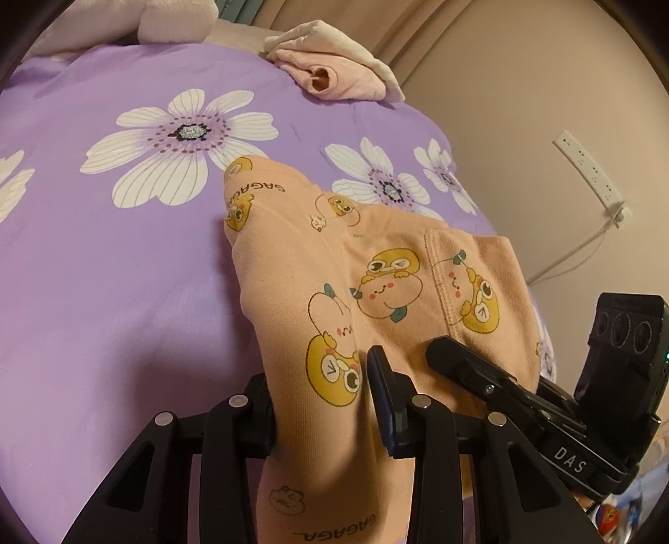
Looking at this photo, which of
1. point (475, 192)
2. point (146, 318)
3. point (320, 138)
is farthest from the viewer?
point (475, 192)

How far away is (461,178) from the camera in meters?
0.96

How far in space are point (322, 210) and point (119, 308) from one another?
13.9 cm

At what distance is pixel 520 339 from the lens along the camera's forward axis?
10.4cm

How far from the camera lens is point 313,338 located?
0.284ft

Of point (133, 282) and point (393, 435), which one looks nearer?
point (393, 435)

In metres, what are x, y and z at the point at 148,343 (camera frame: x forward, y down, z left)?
(0.116, 0.032, 0.104)

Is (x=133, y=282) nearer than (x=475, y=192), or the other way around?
(x=133, y=282)

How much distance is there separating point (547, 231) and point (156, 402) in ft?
3.60

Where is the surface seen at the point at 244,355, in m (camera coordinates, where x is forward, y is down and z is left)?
(0.143, 0.041, 0.053)

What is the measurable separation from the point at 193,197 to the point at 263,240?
5.35 inches

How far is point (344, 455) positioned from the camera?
0.07 metres

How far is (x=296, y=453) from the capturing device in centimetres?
6.9

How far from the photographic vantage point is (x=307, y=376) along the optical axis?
7.9 cm

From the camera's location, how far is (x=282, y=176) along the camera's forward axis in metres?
0.14

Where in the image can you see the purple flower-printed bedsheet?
(105, 260)

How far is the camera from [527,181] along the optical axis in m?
0.72

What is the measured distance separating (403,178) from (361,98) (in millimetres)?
195
